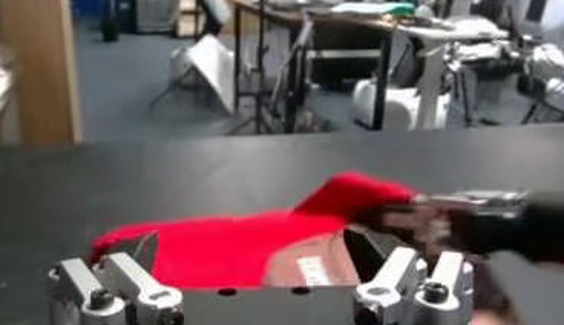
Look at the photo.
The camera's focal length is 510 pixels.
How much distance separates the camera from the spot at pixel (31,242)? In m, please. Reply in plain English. It's roughly 0.43 metres from the lens.
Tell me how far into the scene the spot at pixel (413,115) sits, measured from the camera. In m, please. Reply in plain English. 2.95 metres or so.
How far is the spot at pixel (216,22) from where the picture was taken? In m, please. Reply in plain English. The camera is 3.97 metres from the spot at pixel (216,22).
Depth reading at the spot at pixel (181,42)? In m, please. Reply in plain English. Around 5.70 metres.
